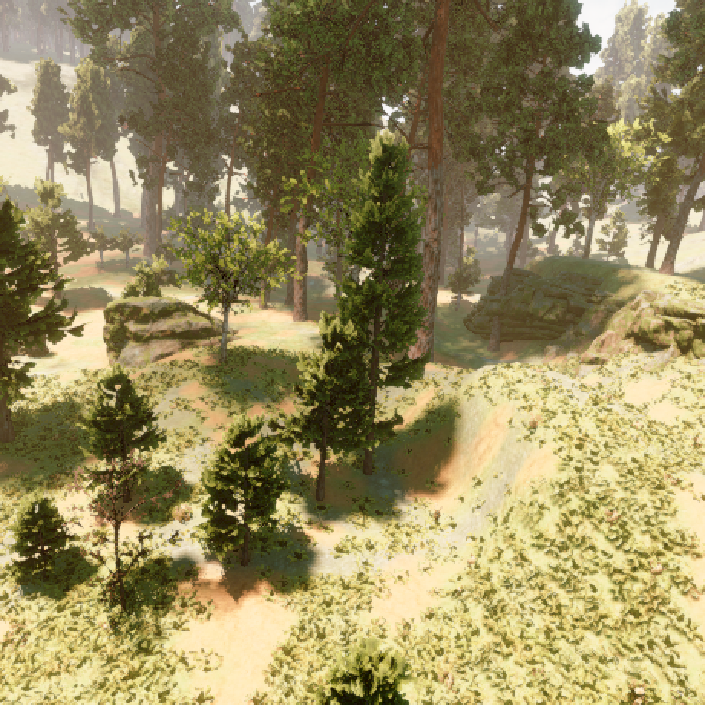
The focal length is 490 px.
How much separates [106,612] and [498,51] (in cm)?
4071

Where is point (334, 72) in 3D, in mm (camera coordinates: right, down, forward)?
(-1185, -19671, 33587)

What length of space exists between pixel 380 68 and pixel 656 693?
105ft

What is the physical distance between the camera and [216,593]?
17723mm

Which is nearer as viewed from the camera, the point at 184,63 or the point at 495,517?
the point at 495,517

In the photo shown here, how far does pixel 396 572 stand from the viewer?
19.4 meters

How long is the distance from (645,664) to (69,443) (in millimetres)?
26761

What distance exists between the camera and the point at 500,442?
73.7 feet

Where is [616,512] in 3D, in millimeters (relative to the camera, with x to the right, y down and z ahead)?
(9068, 5442, 16795)

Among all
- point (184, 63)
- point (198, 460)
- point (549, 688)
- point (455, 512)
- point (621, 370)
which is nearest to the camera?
point (549, 688)

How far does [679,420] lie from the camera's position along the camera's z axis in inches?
905

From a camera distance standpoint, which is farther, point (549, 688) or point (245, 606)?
point (245, 606)

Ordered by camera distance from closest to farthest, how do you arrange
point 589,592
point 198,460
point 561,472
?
point 589,592
point 561,472
point 198,460

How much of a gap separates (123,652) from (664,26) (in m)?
46.2

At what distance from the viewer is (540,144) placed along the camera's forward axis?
118ft

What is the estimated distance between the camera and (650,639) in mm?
13975

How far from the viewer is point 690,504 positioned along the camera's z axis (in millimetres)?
16404

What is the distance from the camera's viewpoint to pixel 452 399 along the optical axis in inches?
1040

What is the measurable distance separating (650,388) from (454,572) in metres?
15.1

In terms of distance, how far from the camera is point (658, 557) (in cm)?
1549

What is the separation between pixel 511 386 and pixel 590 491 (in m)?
6.72

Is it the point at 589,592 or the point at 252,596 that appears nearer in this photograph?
the point at 589,592

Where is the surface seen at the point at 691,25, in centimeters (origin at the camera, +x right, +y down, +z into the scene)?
(2275, -2192, 3125)
